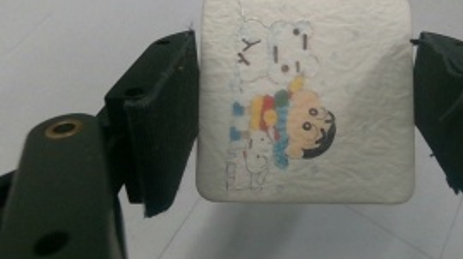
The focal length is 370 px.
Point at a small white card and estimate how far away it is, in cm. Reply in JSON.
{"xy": [307, 132], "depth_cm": 8.9}
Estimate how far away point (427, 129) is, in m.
0.091
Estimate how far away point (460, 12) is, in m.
0.194
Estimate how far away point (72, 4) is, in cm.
18.3
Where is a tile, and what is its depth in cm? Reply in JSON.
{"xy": [252, 251], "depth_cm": 13.8}
